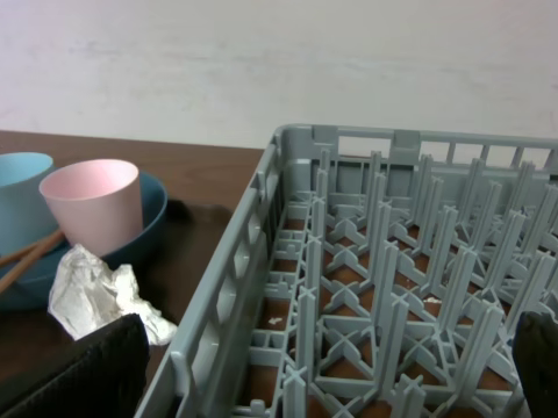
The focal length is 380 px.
From the hand's current position, the white paper at (94, 296) is to the left.
The axial distance from the jaws to the white paper at (94, 296) is 14.8 cm.
To bring the tool in line with the blue plate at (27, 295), nudge it left.
Along the gripper's pointing direction, the blue plate lies ahead of the fingertips by 15.5 cm.
